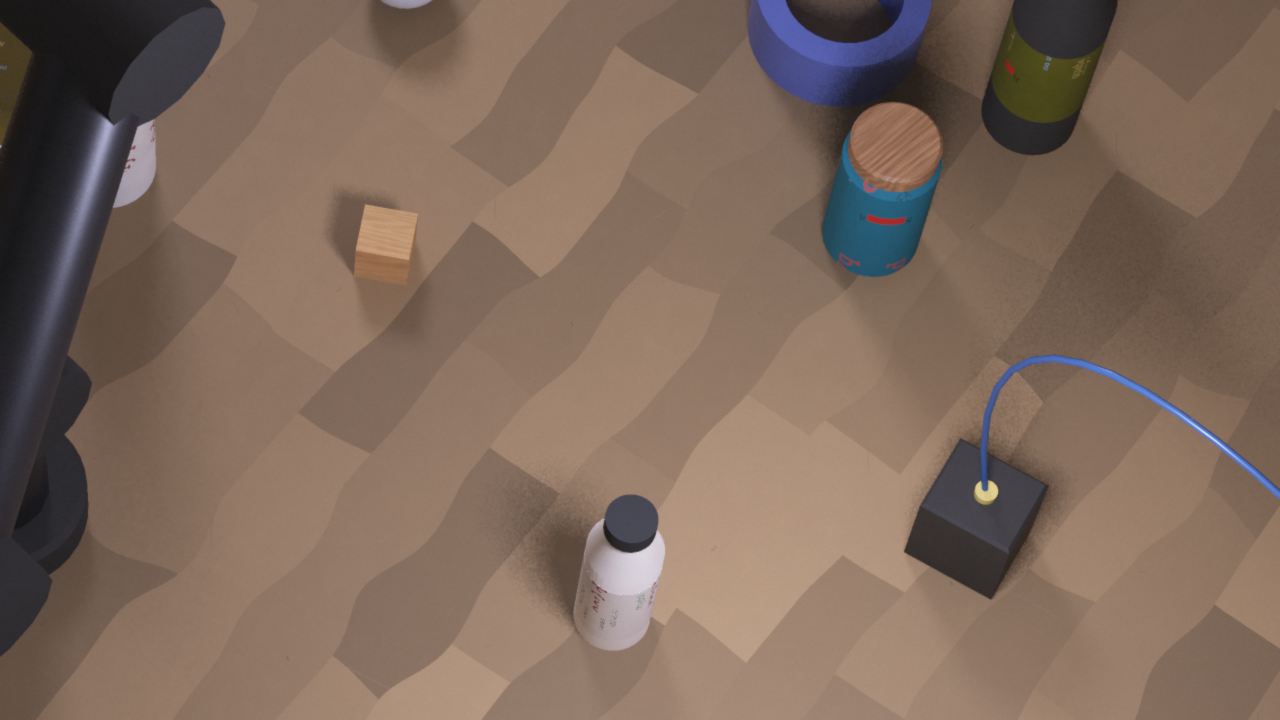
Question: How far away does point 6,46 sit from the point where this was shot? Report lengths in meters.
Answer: about 2.59 m

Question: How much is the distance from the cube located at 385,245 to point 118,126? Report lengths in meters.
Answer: about 0.44 m

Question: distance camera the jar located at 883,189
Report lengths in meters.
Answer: about 2.48 m

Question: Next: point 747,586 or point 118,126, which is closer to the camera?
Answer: point 118,126

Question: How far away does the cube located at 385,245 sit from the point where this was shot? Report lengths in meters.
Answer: about 2.52 m

